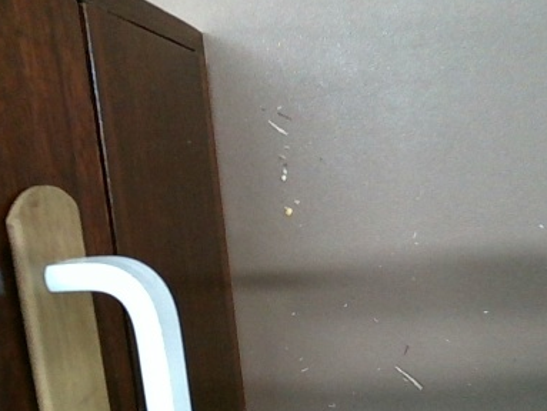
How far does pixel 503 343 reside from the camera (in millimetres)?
265

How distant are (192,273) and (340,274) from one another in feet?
0.261

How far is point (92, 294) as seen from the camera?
0.533 ft

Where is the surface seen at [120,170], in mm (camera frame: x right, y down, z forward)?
(-53, -12, 191)

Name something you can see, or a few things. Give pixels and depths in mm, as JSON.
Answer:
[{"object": "brass plate", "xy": [67, 384], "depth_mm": 144}, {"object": "white loop handle", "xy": [162, 384], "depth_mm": 137}]

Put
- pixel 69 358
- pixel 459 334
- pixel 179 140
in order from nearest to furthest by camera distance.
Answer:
pixel 69 358 → pixel 179 140 → pixel 459 334

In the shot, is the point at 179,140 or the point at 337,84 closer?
the point at 179,140

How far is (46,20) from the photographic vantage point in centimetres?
16.0

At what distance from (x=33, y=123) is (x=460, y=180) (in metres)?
0.190

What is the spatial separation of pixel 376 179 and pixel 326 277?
5.5 centimetres

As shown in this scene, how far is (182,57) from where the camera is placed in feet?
0.842

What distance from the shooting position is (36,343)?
13.5 cm

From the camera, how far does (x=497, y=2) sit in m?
0.253

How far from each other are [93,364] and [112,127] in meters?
0.080

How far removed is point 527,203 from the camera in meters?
0.257

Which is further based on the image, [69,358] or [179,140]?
[179,140]

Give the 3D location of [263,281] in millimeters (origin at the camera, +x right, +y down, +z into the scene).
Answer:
(-6, 41, 291)

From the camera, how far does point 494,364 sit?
267 millimetres
